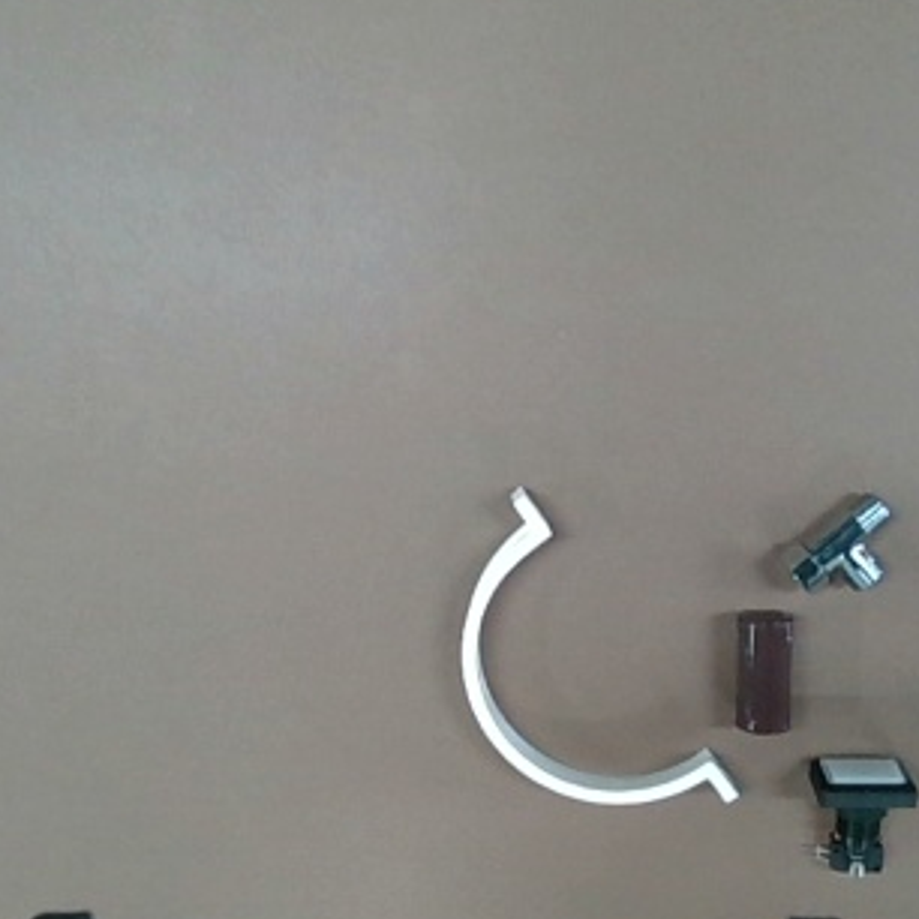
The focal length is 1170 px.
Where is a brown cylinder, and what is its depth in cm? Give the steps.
Pixel: (761, 629)
Edges: (765, 611), (765, 734)
Size in the image = 734 - 611 = 123 px
True size ≈ 6.4 cm
Depth = focal length · true size / size in the image = 1170 · 6.4 / 123 = 60.9 cm
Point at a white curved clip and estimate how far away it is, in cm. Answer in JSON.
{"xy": [701, 770], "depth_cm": 61.5}
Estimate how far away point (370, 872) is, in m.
0.66
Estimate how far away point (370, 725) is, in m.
0.64
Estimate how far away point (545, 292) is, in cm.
60.0
